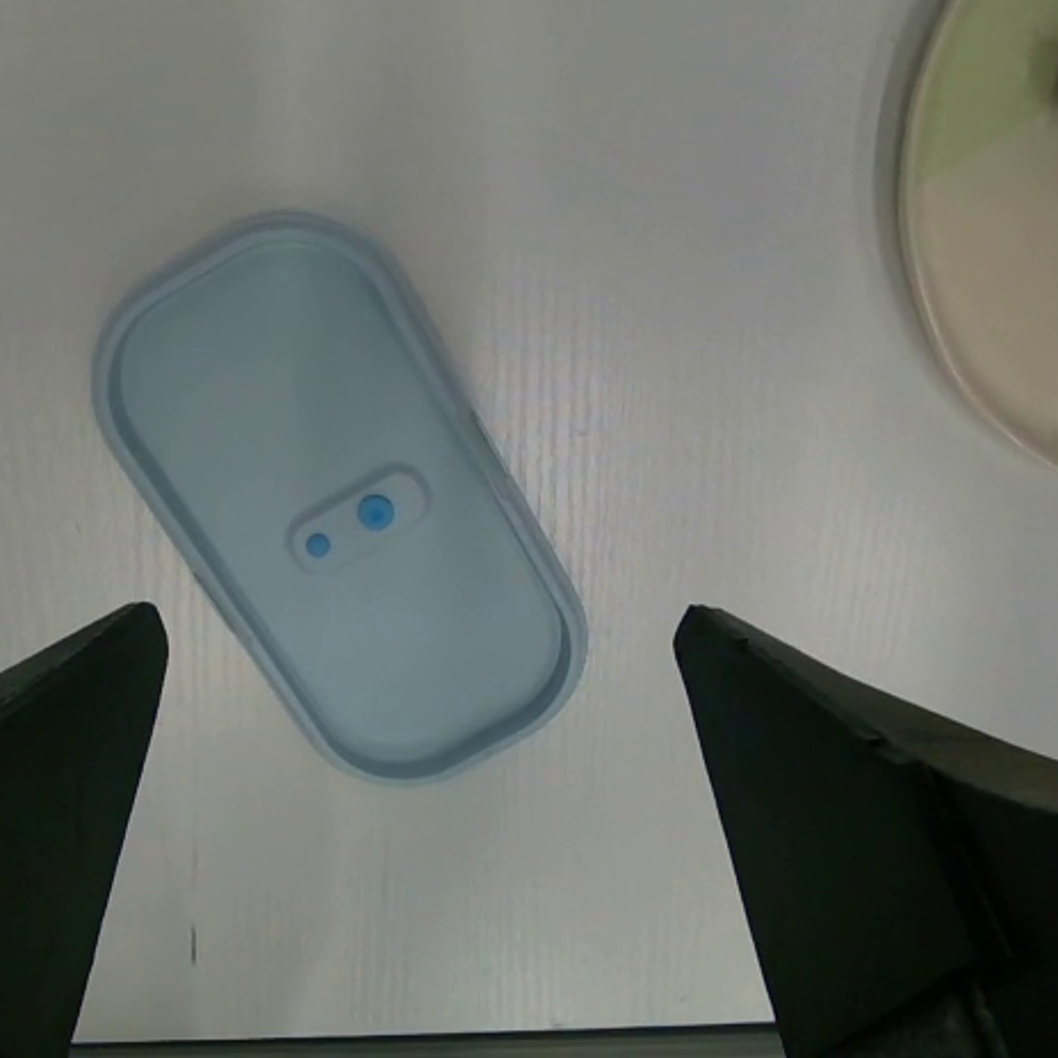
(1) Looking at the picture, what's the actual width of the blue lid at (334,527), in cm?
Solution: Just about 10.1 cm.
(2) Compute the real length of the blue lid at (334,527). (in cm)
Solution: 18.6 cm or so.
